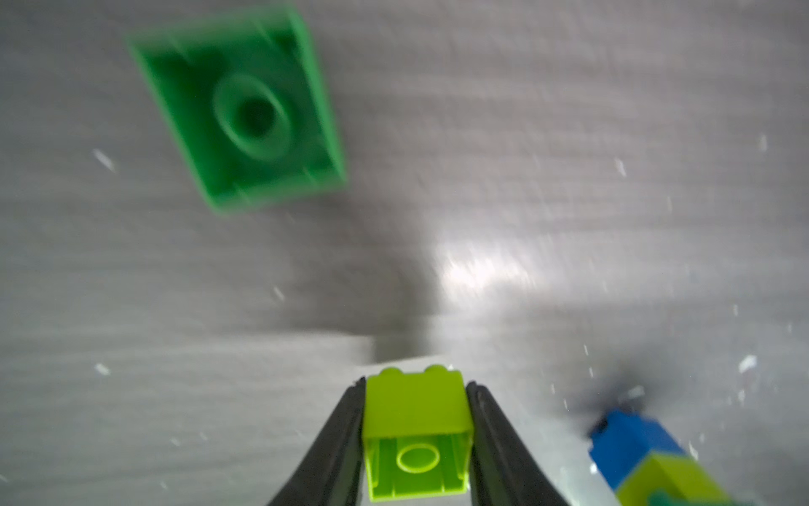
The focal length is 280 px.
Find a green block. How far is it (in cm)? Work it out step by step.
Location: (231, 72)
Endpoints: (171, 128), (325, 88)
Span in the image = √((325 - 171)² + (128 - 88)²) = 159 px
Real span ≈ 3.3 cm
Depth = focal length · real span / span in the image = 280 · 3.3 / 159 = 5.8 cm
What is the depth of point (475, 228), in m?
0.103
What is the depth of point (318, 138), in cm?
6.9
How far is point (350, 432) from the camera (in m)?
0.075
